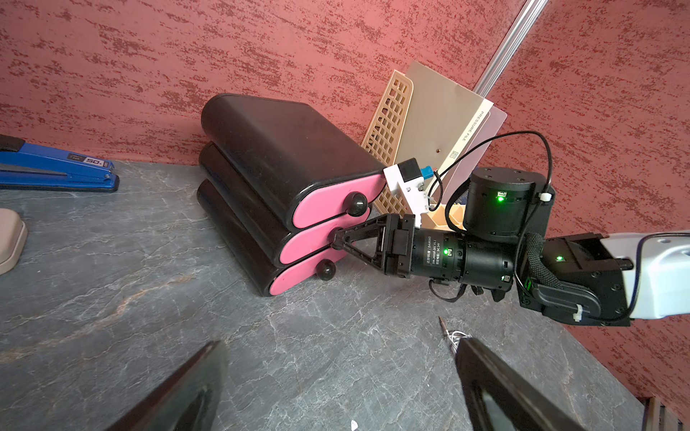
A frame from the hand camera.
Prompt: remaining end effector advance to the round black knob at (324, 267)? Tell me briefly.
Response: Around 22.7 centimeters forward.

Prompt: By how much, and which way, is the round black knob at (324, 267) off to the side of the gripper? Tell me briefly.
Response: About 2.6 centimeters left.

